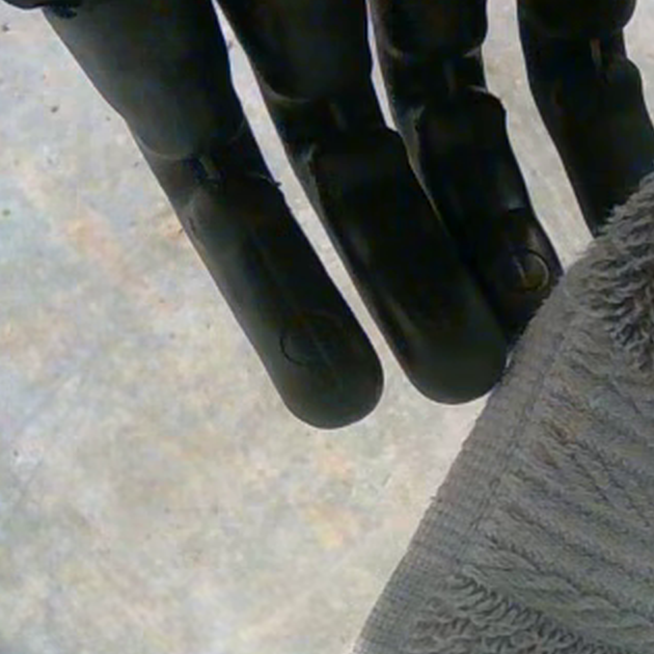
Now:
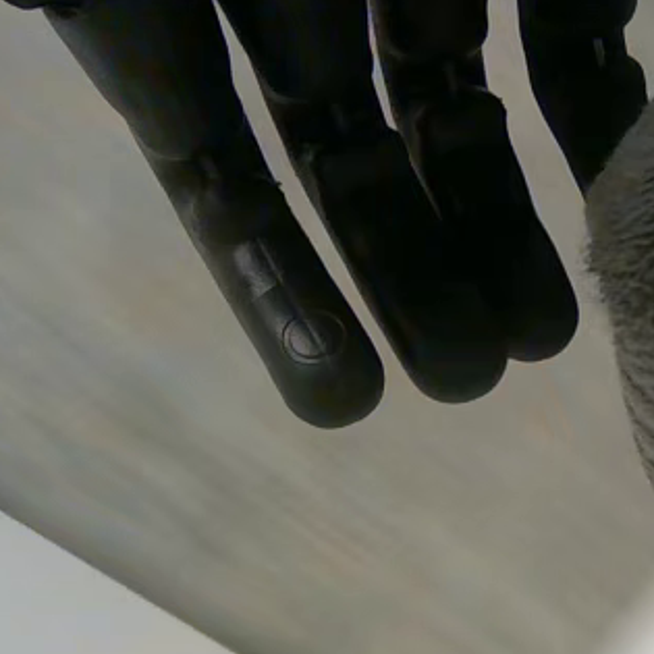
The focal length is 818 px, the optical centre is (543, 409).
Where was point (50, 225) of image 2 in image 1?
out of view
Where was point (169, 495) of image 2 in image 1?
out of view
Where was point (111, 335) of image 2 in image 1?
out of view
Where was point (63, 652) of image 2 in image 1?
out of view
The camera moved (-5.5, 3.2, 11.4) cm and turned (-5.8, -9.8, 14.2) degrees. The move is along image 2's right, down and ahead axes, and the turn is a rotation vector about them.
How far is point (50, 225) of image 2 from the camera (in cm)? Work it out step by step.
In image 1: out of view, so can't triangulate
Estimated depth: about 52.5 cm
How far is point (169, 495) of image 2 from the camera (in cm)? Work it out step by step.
In image 1: out of view, so can't triangulate
Estimated depth: about 56.1 cm
